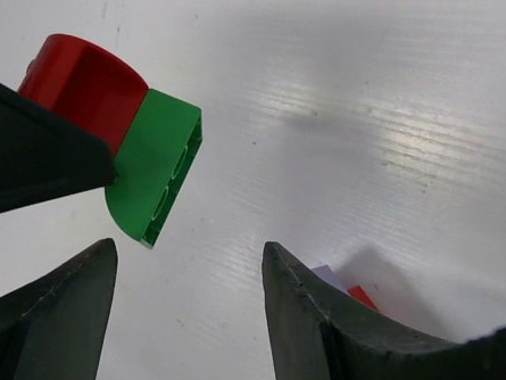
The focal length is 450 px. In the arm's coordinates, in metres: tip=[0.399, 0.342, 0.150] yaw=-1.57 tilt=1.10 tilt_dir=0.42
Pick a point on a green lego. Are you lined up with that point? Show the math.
Green lego: at (163, 141)
Going straight down, the gripper lands at: (335, 245)
Offset right in the image ~ 0.001 m
Offset up in the image ~ 0.035 m
Image right, in the arm's axes = (cos(yaw), sin(yaw)) = (cos(-1.57), sin(-1.57)) = (0.001, -1.000)
Image up, in the arm's axes = (-sin(yaw), cos(yaw)) = (1.000, 0.001)
Move = offset right * image right + offset up * image up = 0.001 * (0.001, -1.000) + 0.035 * (1.000, 0.001) = (0.035, -0.001) m
Target = tip + move = (0.399, 0.342) + (0.035, -0.001) = (0.434, 0.341) m
Distance to move = sqrt(0.035**2 + (-0.001)**2) = 0.035 m
Lined up (within 0.02 m)? 0.035 >= 0.02, so no
